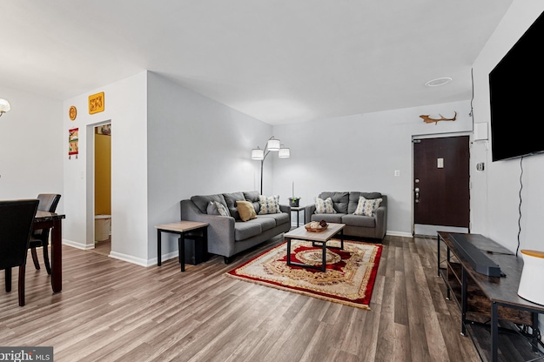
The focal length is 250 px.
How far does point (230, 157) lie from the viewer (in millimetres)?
4948

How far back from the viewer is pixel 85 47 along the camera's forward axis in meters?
2.71

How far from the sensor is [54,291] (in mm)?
2490

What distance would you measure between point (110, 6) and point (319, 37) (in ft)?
6.14

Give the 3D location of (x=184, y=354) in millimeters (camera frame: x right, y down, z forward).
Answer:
(-561, 1119, 1612)

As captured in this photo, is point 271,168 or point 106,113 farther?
point 271,168

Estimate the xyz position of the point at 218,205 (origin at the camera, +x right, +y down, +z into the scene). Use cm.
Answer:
(-78, 36, 367)

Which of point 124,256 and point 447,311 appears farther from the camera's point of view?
point 124,256

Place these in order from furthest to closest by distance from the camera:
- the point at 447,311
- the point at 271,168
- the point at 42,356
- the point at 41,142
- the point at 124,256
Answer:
1. the point at 271,168
2. the point at 41,142
3. the point at 124,256
4. the point at 447,311
5. the point at 42,356

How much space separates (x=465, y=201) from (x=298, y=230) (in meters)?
3.42

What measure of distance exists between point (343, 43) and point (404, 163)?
3195 mm

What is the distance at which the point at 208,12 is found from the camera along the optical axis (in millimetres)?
2159

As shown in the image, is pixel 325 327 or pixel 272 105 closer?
pixel 325 327

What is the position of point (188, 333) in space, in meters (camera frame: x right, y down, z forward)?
(-0.61, 1.12, 1.84)

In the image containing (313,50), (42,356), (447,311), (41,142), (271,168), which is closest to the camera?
(42,356)

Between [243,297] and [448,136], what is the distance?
15.6ft

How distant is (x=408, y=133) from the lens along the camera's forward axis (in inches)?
196

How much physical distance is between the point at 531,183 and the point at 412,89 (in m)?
2.67

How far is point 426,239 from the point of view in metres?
4.72

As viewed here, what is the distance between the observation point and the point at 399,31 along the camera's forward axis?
2.45 m

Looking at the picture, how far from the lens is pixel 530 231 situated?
5.86 ft

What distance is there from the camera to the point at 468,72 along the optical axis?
335 centimetres

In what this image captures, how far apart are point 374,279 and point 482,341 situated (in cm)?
111
